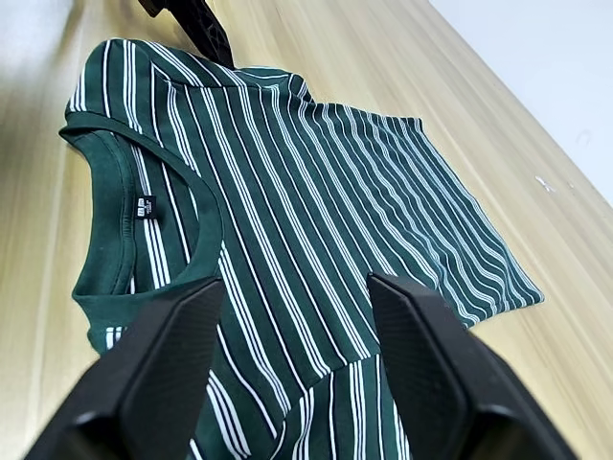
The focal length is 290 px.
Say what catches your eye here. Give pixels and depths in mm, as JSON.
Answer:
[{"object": "striped T-shirt", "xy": [286, 172], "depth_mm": 258}]

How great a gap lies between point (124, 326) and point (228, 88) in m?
0.23

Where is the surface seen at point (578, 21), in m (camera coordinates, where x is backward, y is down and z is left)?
(-0.568, -0.464, -0.555)

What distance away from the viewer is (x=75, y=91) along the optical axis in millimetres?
204

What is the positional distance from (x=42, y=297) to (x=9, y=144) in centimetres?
10.9

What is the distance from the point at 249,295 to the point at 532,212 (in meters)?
0.43

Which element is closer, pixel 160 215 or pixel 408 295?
pixel 408 295

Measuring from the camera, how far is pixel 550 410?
0.768ft

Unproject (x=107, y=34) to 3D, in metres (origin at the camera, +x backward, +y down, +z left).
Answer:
(-0.257, -0.191, 0.176)

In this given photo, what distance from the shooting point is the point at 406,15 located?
656 millimetres

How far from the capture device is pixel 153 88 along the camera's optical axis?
234 mm

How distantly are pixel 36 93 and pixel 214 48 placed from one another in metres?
0.16

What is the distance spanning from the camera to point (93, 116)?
7.88 inches

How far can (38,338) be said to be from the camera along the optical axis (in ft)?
0.44

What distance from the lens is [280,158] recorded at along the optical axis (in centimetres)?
26.4

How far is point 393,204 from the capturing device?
0.29 m

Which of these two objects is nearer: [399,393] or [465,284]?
[399,393]

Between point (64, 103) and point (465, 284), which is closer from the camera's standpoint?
point (64, 103)
